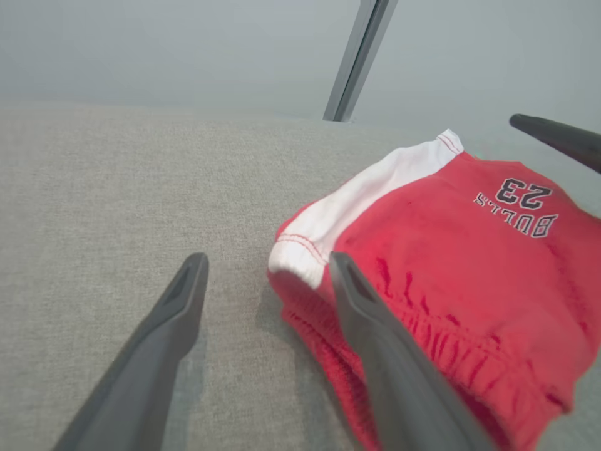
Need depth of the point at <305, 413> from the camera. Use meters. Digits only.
0.124
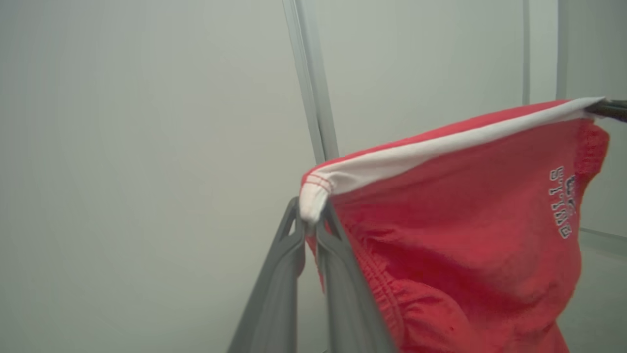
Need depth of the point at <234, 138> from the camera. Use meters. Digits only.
0.513
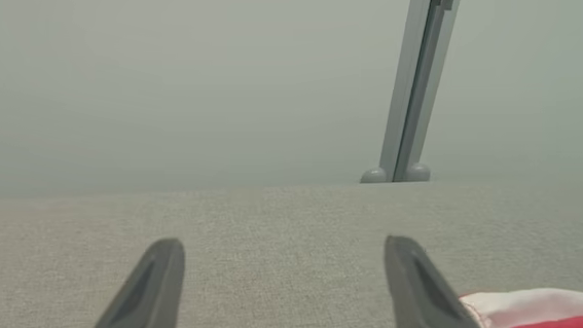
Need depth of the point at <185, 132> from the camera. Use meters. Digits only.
0.679
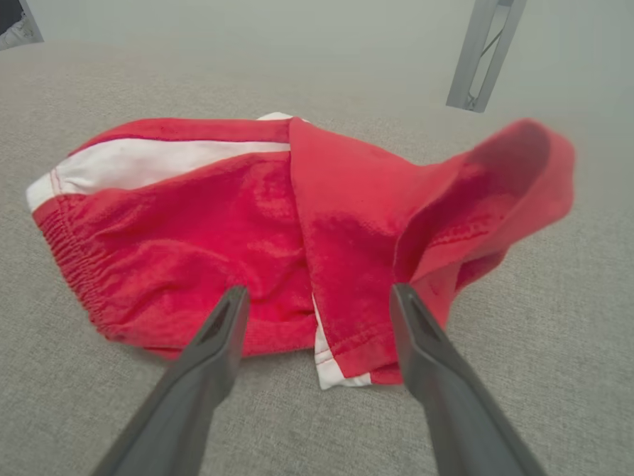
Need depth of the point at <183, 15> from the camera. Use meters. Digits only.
0.721
